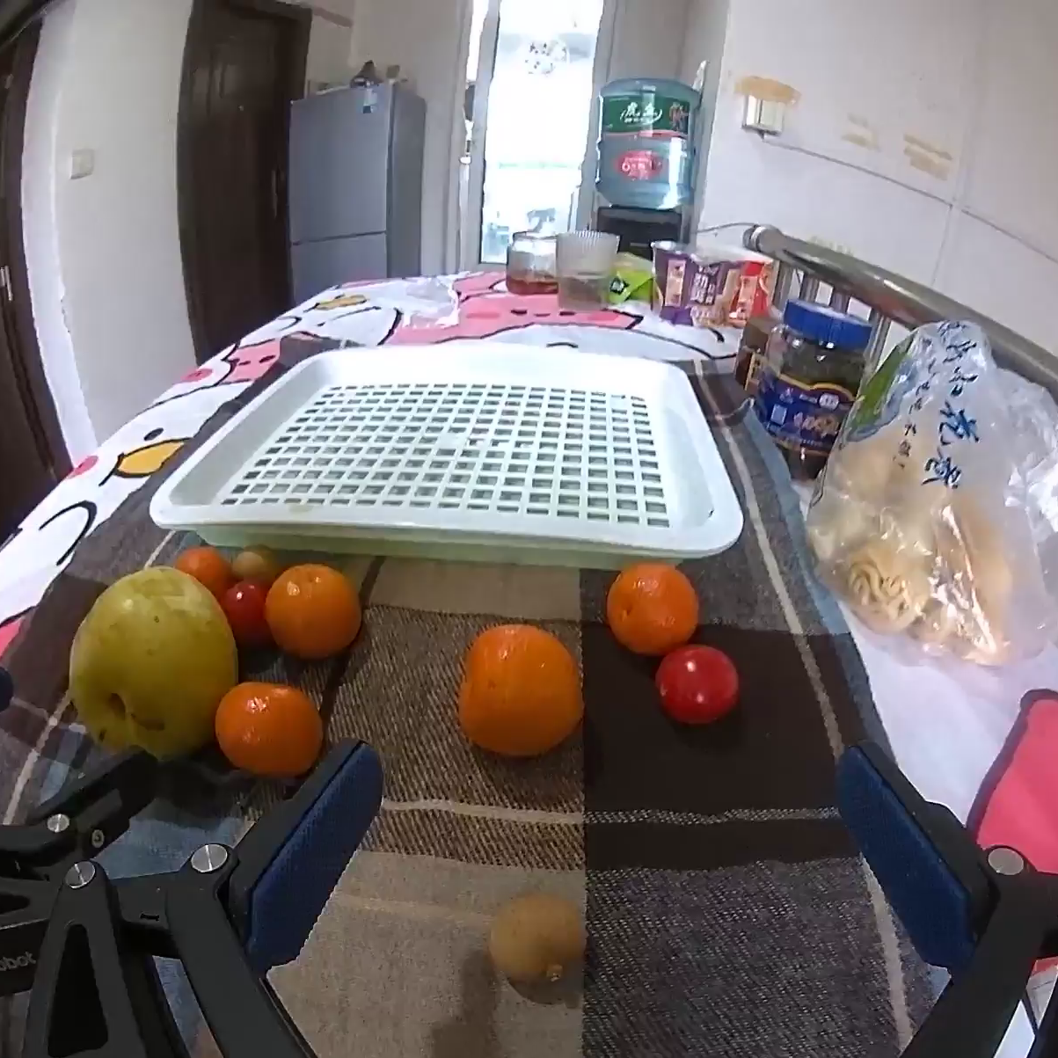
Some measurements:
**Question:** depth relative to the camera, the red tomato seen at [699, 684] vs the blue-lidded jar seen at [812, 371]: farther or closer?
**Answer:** Closer

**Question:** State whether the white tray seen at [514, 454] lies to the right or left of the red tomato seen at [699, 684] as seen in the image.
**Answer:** Left

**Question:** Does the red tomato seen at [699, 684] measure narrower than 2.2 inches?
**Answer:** Yes

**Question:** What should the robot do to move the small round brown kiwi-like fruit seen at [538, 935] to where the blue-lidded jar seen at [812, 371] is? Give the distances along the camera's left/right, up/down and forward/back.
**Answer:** Right: 6.1 inches, then up: 9.2 inches, then forward: 7.8 inches

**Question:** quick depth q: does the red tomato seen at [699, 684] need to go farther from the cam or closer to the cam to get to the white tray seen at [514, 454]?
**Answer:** Farther

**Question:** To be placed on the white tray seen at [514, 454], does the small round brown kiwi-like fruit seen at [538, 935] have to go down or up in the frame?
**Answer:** Up

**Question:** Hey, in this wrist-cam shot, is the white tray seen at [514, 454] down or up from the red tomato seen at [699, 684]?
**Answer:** Up

